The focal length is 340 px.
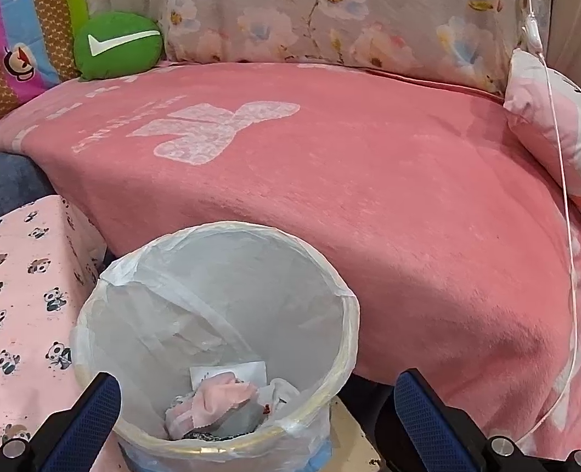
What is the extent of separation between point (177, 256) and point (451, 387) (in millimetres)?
340

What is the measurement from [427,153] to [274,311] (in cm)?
30.5

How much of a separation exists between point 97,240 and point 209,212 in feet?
1.164

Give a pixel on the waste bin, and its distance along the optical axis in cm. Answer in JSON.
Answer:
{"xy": [218, 332], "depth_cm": 43.6}

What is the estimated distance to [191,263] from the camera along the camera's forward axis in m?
0.370

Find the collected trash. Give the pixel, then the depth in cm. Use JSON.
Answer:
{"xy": [218, 403], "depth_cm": 35.6}

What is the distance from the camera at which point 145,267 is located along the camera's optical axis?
32.6cm

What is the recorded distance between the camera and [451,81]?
739mm

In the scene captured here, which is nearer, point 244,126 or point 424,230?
point 424,230

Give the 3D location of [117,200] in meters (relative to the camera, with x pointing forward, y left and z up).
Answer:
(0.492, 0.272, 0.064)

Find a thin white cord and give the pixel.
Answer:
[558, 134]

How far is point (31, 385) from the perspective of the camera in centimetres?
21.4

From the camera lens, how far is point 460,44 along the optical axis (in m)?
0.664

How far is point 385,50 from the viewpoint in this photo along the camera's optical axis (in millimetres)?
782

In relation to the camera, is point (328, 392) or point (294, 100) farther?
point (294, 100)

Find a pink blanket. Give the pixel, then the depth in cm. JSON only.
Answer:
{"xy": [366, 200], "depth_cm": 36.3}

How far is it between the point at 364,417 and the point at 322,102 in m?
0.552

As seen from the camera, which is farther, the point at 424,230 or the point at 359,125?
the point at 359,125

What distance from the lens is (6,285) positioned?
12.22 inches

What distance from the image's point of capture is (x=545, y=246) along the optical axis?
1.039 ft

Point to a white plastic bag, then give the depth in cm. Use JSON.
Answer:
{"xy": [124, 271], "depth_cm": 30.5}

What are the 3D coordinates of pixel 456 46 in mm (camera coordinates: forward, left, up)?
(672, -414, 477)

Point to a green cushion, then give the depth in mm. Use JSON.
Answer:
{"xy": [119, 44], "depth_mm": 1000}
